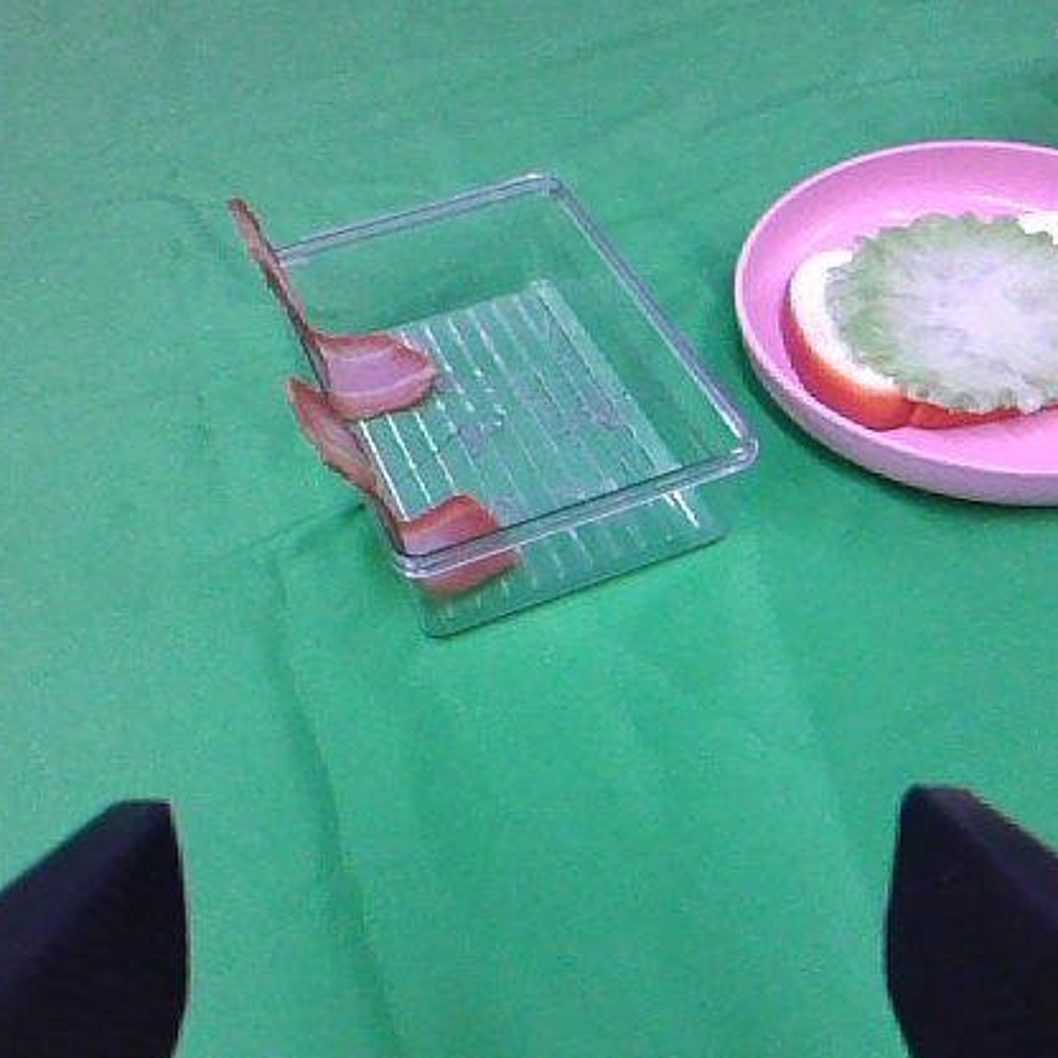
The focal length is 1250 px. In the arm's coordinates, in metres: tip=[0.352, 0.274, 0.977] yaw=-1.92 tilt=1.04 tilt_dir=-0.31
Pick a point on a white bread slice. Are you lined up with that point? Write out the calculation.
White bread slice: at (855, 390)
Going straight down, the gripper lands: below the picture
Gap right in the picture ≈ 0.117 m
Gap up in the picture ≈ 0.305 m
Picture right, in the arm's axes = (cos(yaw), sin(yaw)) = (cos(-1.92), sin(-1.92)) = (-0.342, -0.940)
Picture up, in the arm's axes = (-sin(yaw), cos(yaw)) = (0.940, -0.342)
Move = gap right × picture right + gap up × picture up = 0.117 × (-0.342, -0.940) + 0.305 × (0.940, -0.342) = (0.247, -0.214) m
Goal = tip + move = (0.352, 0.274) + (0.247, -0.214) = (0.599, 0.060) m
Distance to move = √(0.247² + (-0.214)²) = 0.327 m
Lined up (within 0.02 m)? 0.327 ≥ 0.02, so no
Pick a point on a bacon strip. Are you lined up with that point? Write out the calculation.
Bacon strip: at (370, 372)
Going straight down, the gripper lands: below the picture
Gap right in the picture ≈ -0.080 m
Gap up in the picture ≈ 0.342 m
Picture right, in the arm's axes = (cos(yaw), sin(yaw)) = (cos(-1.92), sin(-1.92)) = (-0.342, -0.940)
Picture up, in the arm's axes = (-sin(yaw), cos(yaw)) = (0.940, -0.342)
Move = gap right × picture right + gap up × picture up = -0.080 × (-0.342, -0.940) + 0.342 × (0.940, -0.342) = (0.349, -0.042) m
Goal = tip + move = (0.352, 0.274) + (0.349, -0.042) = (0.701, 0.232) m
Distance to move = √(0.349² + (-0.042)²) = 0.352 m
Lined up (within 0.02 m)? 0.352 ≥ 0.02, so no
